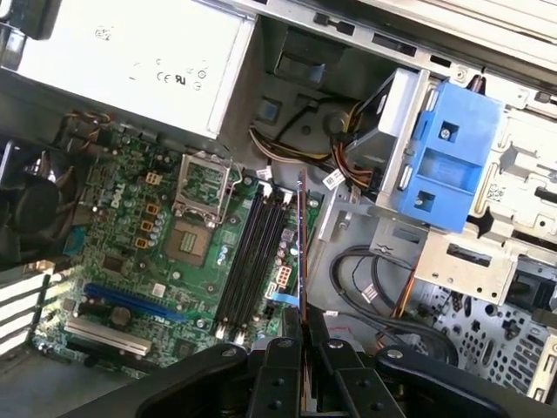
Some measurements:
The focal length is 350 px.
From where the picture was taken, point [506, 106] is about 8.2 in away.
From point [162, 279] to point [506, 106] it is 13.0 in.
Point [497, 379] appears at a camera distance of 9.8 in.
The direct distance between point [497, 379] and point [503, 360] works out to 0.6 in.
